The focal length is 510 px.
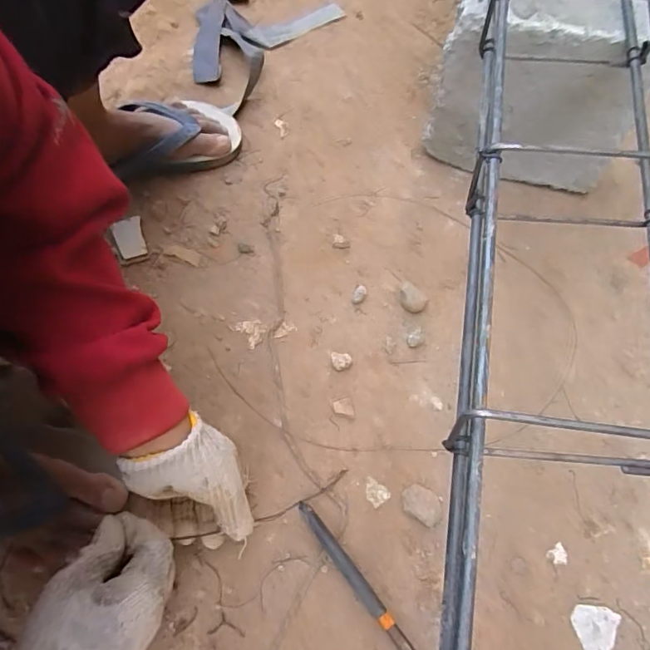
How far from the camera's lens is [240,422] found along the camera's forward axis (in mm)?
514

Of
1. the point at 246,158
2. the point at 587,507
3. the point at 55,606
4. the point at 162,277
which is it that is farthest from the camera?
the point at 246,158

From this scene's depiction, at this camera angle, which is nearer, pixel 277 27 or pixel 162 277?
pixel 162 277

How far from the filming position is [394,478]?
49.7 cm

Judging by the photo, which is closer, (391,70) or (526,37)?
(526,37)

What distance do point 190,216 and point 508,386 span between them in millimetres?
423

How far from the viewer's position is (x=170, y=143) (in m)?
0.621

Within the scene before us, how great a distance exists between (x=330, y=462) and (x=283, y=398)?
0.080 meters

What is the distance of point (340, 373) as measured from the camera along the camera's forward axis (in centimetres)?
54.0

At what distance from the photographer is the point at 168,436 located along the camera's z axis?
0.363 m

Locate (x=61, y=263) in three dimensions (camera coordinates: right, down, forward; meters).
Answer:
(-0.156, -0.037, 0.302)

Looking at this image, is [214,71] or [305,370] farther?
[214,71]

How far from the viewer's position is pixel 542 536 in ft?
1.582

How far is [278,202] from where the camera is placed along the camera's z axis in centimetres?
64.1

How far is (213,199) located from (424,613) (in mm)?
512

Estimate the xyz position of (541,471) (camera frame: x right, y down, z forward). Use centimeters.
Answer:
(21.5, 14.5, 50.4)

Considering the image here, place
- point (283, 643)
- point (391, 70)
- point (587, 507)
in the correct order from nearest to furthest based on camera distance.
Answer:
point (283, 643) < point (587, 507) < point (391, 70)

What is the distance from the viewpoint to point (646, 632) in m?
0.448

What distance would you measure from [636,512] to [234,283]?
1.565 feet

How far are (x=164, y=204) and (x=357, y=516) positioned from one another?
1.400 ft

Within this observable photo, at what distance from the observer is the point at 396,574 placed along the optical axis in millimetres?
463

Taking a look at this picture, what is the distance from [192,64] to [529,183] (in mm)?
510

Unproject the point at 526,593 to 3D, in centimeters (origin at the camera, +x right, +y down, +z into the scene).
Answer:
(18.2, 24.3, 45.9)
